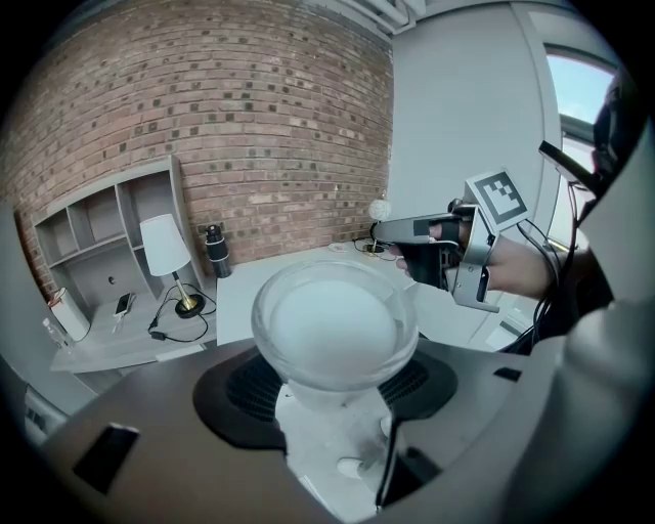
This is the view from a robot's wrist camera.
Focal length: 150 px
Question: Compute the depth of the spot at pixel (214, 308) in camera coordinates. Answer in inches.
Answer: About 20.5 in.

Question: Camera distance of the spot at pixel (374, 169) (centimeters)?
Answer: Maybe 105.5 cm.

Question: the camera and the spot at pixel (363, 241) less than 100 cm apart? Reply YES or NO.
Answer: NO

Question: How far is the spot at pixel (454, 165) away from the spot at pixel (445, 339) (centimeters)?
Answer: I get 127.0 cm.

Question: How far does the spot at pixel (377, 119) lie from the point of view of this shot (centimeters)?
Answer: About 87.9 cm.

